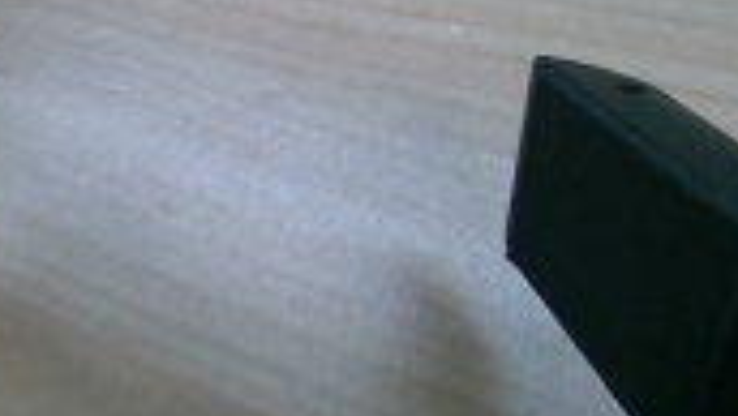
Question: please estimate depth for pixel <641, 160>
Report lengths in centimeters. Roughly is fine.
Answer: 8

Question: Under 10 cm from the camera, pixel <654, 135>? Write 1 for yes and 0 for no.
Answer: 1

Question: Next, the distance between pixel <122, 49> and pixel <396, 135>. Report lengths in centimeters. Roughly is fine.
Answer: 4

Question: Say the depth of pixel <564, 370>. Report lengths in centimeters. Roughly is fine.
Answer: 12

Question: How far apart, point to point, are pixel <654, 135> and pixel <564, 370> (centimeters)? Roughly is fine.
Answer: 4

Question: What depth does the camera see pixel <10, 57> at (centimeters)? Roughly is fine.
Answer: 12

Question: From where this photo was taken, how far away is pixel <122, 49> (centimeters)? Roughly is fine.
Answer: 13

